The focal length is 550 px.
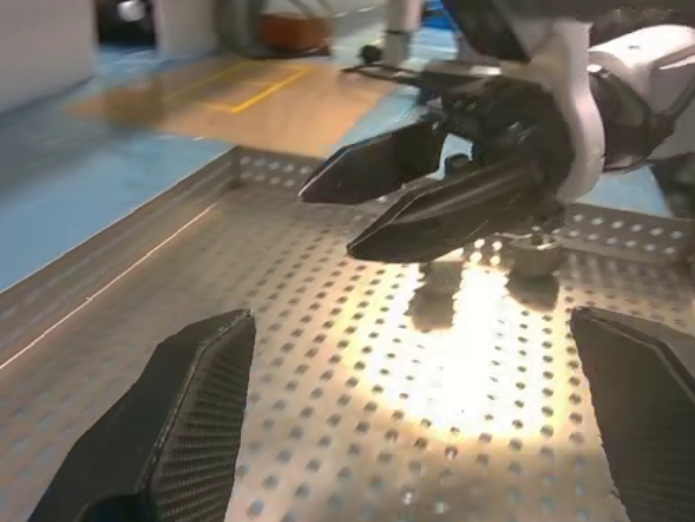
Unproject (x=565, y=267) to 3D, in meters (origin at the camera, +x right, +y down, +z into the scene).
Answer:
(0.164, 0.006, 0.402)

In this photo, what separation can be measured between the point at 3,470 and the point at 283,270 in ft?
0.677

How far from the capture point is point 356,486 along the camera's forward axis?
0.770 feet

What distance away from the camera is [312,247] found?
16.57 inches

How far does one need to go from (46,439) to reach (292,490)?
0.123m

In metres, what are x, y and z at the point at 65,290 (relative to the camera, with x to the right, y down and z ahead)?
(-0.171, 0.018, 0.327)

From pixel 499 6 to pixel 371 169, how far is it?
0.080m

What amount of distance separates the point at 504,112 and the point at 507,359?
159 mm

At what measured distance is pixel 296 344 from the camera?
12.62 inches

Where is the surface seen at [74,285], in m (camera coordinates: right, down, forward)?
(-0.169, 0.016, 0.333)

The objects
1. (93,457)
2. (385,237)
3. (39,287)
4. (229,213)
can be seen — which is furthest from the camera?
(229,213)

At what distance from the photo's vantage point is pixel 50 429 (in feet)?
0.846

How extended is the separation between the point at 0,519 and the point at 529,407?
25.0 centimetres

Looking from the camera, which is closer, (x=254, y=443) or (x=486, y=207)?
(x=486, y=207)

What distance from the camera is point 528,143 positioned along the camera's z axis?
8.11 inches

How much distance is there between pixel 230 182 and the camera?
50.2 centimetres

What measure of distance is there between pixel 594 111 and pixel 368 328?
0.590ft

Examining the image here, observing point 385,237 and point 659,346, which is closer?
point 659,346

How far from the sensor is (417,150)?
0.792ft

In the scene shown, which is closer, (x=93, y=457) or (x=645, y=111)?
(x=93, y=457)

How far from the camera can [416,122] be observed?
0.238 m

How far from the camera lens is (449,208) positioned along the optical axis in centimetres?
18.7

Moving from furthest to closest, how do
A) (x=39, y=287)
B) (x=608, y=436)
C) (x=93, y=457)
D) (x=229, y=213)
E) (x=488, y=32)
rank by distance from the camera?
1. (x=229, y=213)
2. (x=39, y=287)
3. (x=488, y=32)
4. (x=608, y=436)
5. (x=93, y=457)
